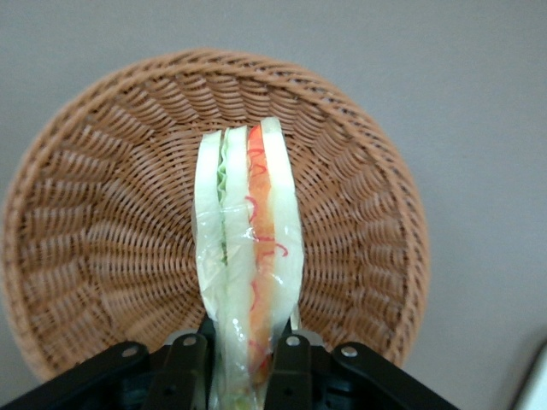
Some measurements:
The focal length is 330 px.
For the basket @ (95, 231) and the sandwich @ (248, 248), which is farther from the camera?
the basket
Please report the distance between the lens and pixel (202, 132).
253 mm
Say the depth of pixel (379, 319).
244 mm
how far away is pixel (92, 321) from the camera in this shot
265 mm
What is the depth value of pixel (49, 314)?
242 mm
What is the depth value of pixel (506, 77)?
267 mm
Find which of pixel (277, 334) and pixel (493, 155) lies farther from the camera.
pixel (493, 155)
Length of the straight line joining the basket @ (95, 231) and the sandwich @ (248, 248)?
182 mm
